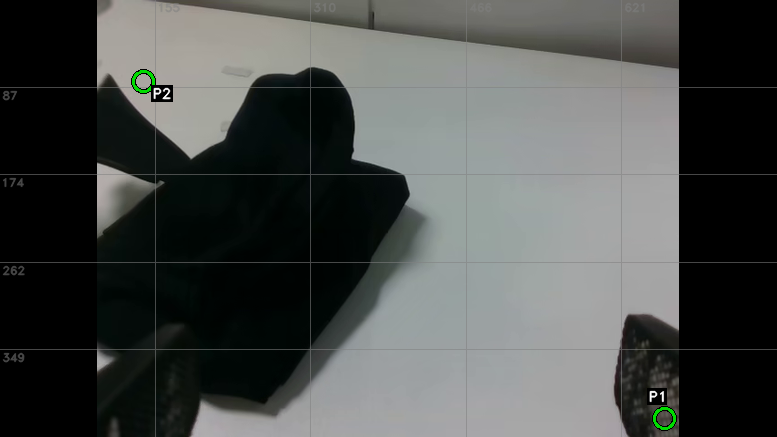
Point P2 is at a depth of 56cm.
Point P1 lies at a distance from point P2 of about 57cm.
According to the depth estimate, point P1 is 10cm from the camera.
